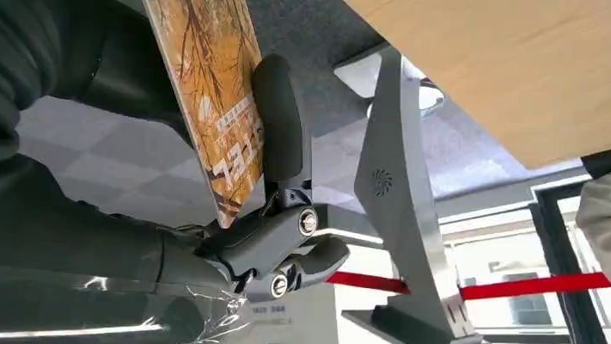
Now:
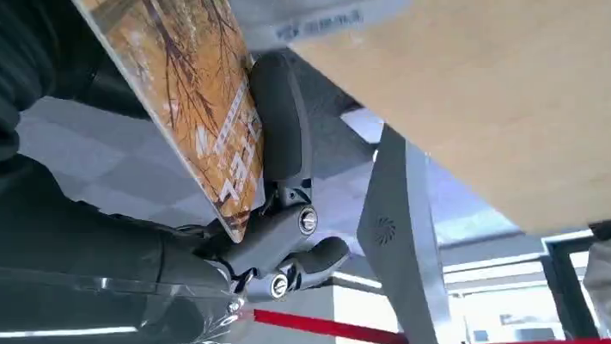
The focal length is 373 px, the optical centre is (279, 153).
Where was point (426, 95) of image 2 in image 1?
[437, 13]
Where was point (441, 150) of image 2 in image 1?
[448, 77]
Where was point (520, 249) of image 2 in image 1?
[509, 199]
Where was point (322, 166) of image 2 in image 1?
[316, 124]
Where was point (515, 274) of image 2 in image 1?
[504, 223]
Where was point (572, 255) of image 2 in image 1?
[560, 202]
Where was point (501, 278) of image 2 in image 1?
[491, 227]
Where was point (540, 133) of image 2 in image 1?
[549, 55]
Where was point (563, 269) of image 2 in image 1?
[551, 215]
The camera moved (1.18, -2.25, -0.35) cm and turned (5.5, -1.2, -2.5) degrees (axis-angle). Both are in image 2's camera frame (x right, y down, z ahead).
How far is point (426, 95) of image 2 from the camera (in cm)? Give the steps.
Match in image 1: (437, 13)
Lens distortion: small
Without the rotation = (437, 13) rotated by (-5.5, 1.2, 2.5) degrees = (447, 58)
Disparity in y = 58 − 95 = -37 px
Pixels from centre = 58 − 153 = -95 px
Depth = (focal length × move down − pixels from centre × move ahead) / disparity = (373 × (-2.25) − (-95) × (-0.35)) / (-37) = (-839.25 − 33.25) / (-37) = -872.5 / (-37) = 23.6 cm
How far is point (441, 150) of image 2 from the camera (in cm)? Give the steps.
Match in image 1: (448, 77)
Lens distortion: small
Without the rotation = (448, 77) rotated by (-5.5, 1.2, 2.5) degrees = (457, 121)
Disparity in y = 121 − 150 = -29 px
Pixels from centre = 121 − 153 = -32 px
Depth = (focal length × move down − pixels from centre × move ahead) / disparity = (373 × (-2.25) − (-32) × (-0.35)) / (-29) = (-839.25 − 11.2) / (-29) = -850.45 / (-29) = 29.3 cm
